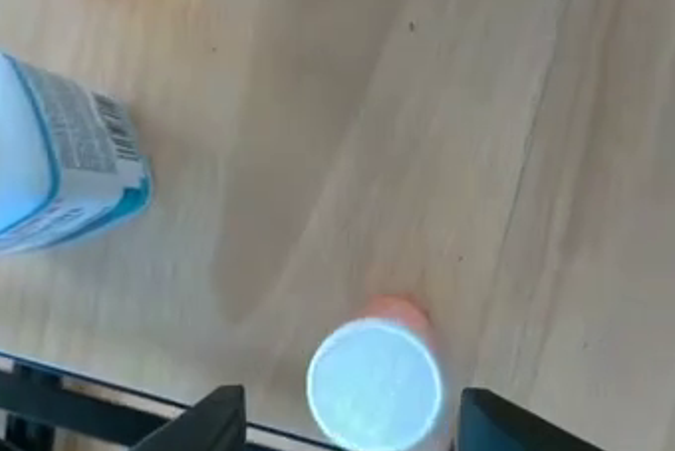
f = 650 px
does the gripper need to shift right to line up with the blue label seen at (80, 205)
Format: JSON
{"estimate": false}

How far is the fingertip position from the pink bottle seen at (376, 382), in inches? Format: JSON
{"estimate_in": 1.2}

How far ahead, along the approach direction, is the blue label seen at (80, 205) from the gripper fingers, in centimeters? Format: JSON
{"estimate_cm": 5.4}

